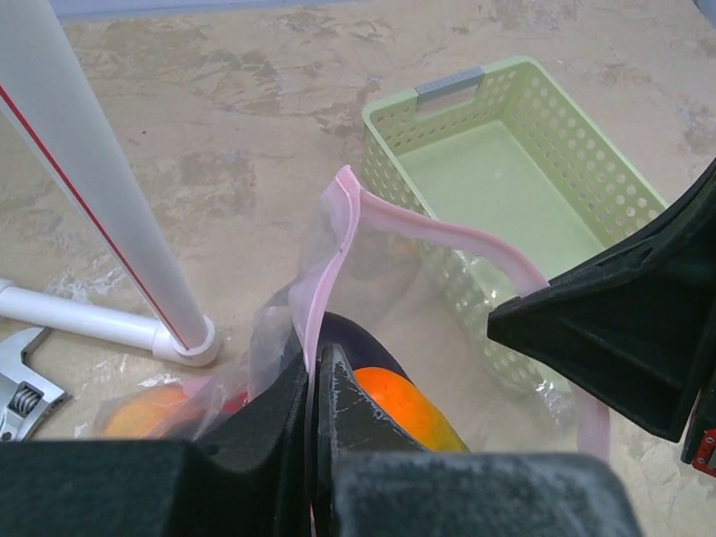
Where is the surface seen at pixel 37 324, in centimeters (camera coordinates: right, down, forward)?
(-25.8, 4.5, 37.8)

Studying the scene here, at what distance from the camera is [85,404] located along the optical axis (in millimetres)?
366

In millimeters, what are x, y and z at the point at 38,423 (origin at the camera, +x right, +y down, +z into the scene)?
(-240, 116, 350)

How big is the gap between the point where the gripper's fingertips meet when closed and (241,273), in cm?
30.3

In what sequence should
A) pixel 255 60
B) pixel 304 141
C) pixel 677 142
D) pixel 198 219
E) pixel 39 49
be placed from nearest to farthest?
pixel 39 49
pixel 198 219
pixel 304 141
pixel 255 60
pixel 677 142

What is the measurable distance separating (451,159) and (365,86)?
136mm

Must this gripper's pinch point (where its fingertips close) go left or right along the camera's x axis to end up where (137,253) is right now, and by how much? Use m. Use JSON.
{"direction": "left", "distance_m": 0.088}

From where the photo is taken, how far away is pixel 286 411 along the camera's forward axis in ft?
0.298

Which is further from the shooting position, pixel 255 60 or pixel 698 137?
pixel 698 137

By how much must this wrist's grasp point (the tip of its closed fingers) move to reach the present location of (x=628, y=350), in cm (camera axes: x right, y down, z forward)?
(10.6, 0.3, 2.2)

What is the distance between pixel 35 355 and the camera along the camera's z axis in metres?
0.375

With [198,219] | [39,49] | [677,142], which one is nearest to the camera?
[39,49]

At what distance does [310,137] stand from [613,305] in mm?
406

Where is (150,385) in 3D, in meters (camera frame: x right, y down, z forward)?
(-0.166, 0.094, 0.379)

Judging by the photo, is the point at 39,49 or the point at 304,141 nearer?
the point at 39,49

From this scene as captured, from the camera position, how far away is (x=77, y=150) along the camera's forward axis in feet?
0.485

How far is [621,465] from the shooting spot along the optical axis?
408mm

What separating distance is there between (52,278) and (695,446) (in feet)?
1.483

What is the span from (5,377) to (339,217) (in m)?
0.339

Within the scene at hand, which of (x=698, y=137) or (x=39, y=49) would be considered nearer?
(x=39, y=49)

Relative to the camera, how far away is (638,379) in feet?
0.579

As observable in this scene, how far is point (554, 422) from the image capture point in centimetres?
41.8

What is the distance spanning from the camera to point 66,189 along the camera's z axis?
163mm

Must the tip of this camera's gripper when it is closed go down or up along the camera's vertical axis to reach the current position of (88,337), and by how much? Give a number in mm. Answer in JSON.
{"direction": "down", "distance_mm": 31}

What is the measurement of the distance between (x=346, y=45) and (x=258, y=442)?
0.594 m

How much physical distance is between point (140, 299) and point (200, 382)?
9.3cm

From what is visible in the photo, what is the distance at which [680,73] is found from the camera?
0.658 meters
